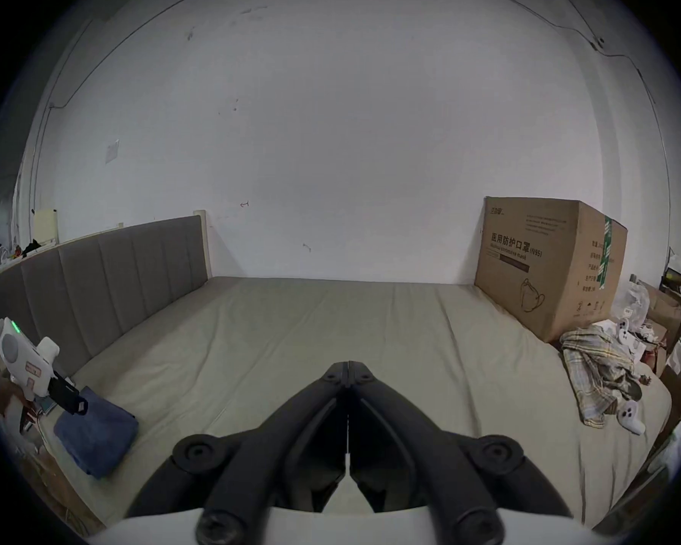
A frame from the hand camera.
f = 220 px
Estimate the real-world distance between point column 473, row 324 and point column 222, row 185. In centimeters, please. 130.4 centimeters
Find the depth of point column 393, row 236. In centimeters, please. 101.8 centimeters
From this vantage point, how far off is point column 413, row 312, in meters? 0.754 meters
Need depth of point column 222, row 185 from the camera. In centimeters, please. 97.3 centimeters
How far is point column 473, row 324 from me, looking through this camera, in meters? 0.647 meters
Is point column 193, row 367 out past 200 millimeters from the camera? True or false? true
